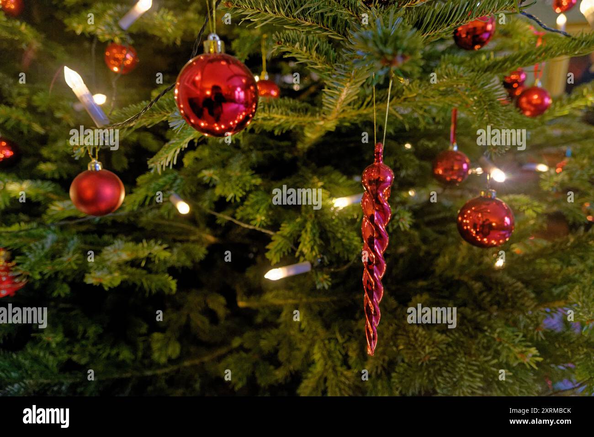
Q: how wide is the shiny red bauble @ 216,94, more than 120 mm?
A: no
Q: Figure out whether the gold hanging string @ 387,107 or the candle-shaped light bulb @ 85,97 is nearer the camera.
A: the gold hanging string
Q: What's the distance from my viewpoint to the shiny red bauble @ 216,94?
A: 270 mm
